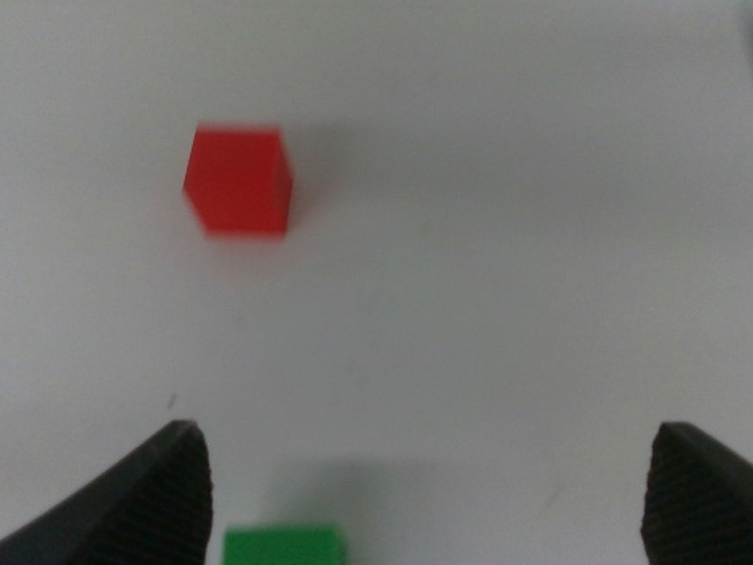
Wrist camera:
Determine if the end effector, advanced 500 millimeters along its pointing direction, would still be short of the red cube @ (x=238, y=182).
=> No.
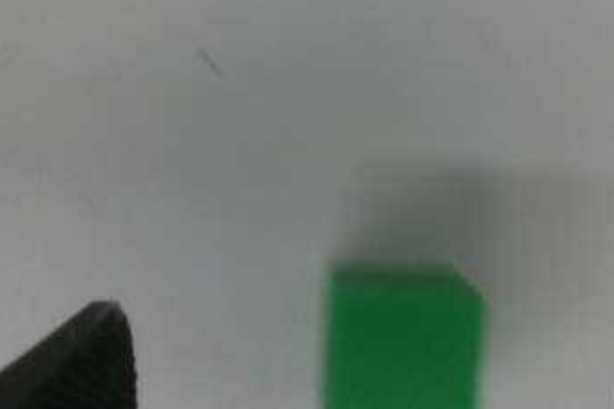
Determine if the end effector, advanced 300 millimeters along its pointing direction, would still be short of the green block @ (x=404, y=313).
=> No.
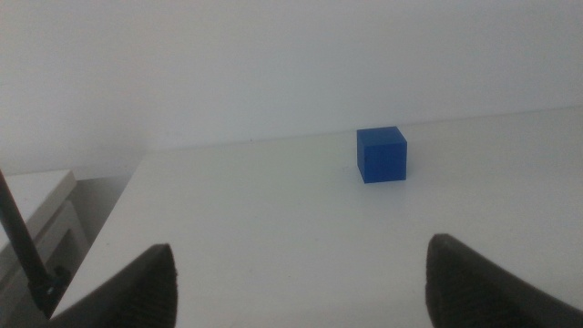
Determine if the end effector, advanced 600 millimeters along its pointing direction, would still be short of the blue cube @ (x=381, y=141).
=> No.
